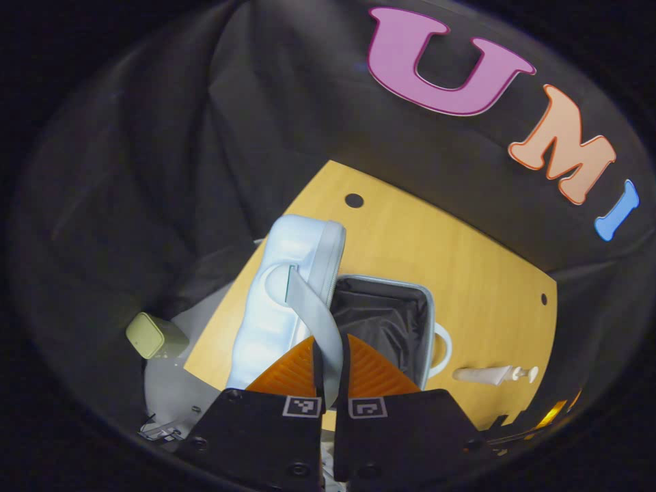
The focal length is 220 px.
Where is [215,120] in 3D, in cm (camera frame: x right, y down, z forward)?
(-35.8, -44.8, 51.4)

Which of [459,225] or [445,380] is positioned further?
[459,225]

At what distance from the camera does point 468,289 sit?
0.50 meters

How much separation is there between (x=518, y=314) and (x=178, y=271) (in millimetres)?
1312

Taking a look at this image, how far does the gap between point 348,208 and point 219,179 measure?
505mm

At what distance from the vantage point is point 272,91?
44.8 centimetres

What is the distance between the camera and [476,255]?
561 mm

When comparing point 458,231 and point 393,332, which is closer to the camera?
point 393,332

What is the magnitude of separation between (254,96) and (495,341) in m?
1.05

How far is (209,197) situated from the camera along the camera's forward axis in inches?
28.50

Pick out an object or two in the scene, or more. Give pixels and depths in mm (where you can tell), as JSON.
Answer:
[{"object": "pale green box", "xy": [155, 335]}, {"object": "wooden table", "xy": [446, 260], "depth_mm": 541}, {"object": "white tube", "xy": [487, 374], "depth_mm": 277}]

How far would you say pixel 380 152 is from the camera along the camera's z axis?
547 mm

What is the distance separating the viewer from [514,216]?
0.48 m

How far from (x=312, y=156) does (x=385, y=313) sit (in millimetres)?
586

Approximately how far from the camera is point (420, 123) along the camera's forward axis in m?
0.40

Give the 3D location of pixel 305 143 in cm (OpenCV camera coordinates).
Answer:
(-7.6, -37.2, 63.0)

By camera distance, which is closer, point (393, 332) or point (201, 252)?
point (393, 332)

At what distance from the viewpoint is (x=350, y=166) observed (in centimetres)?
66.7
